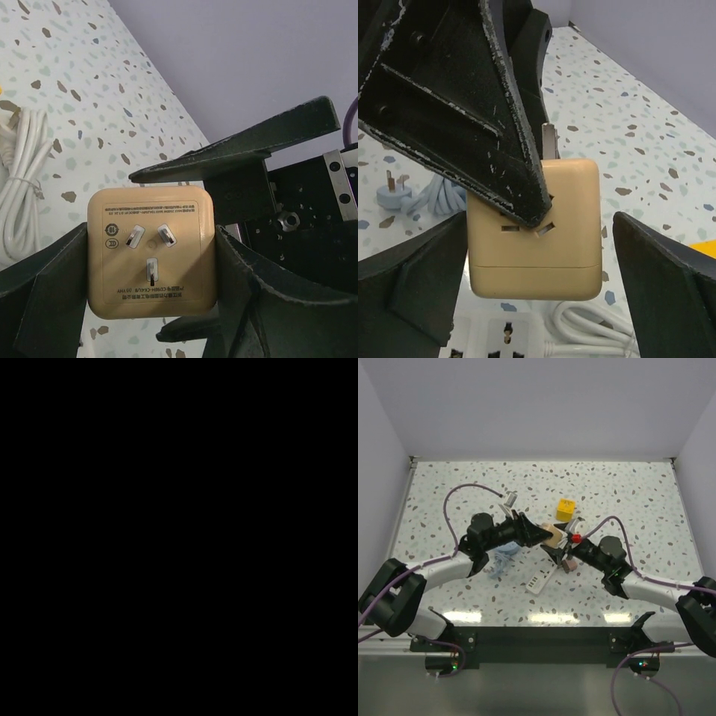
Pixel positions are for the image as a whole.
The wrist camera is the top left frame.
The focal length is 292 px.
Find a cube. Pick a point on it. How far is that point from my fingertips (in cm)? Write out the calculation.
Where the fingertips would meet: at (152, 229), depth ≈ 14.8 cm
Cube: at (151, 254), depth ≈ 12.1 cm
Forward = object depth - fingertip depth = 12.1 - 14.8 = -2.7 cm
Right of the fingertips ≈ 0.1 cm
Down from the fingertips ≈ 0.6 cm
Straight-line distance = sqrt(forward^2 + right^2 + down^2) = sqrt((-2.7)^2 + 0.1^2 + 0.6^2) = 2.8 cm
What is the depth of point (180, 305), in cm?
11.8
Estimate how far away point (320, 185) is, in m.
0.176
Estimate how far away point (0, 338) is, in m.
0.058
